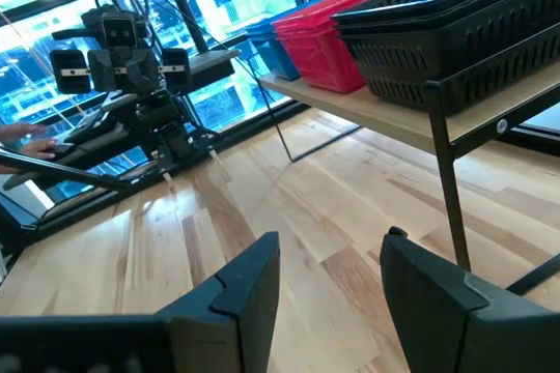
(1) If we only count the gripper's forward direction, how far is the red basket @ (318, 52) from the fingertips?
a) 12.3cm
b) 20.9cm
Solution: b
(2) If we only count the gripper's forward direction, how far is the black basket @ (396, 66) from the fingertips?
a) 17.7cm
b) 8.2cm
c) 12.1cm
Solution: c
(3) If we only count the gripper's forward direction, how far is the blue basket @ (260, 34) from the fingertips?
a) 35.7cm
b) 18.5cm
Solution: a
(4) As seen by the hand camera, should the hand move up or down to line up on the blue basket @ (260, 34)?
a) up
b) down
Solution: a
(5) what's the in-plane offset to the black basket @ (396, 66) from the tool tip's line
a) 4.8cm to the right; 5.3cm up
b) 4.8cm to the right; 5.3cm down
c) 4.8cm to the left; 5.3cm up
d) 4.8cm to the left; 5.3cm down
Solution: a
(6) How far left or right of the fingertips is the blue basket @ (260, 34)?
a) 6.0cm to the left
b) 6.0cm to the right
Solution: a
(7) Is the arm lined up on the red basket @ (318, 52), give or take 5cm?
a) Yes
b) No
Solution: b
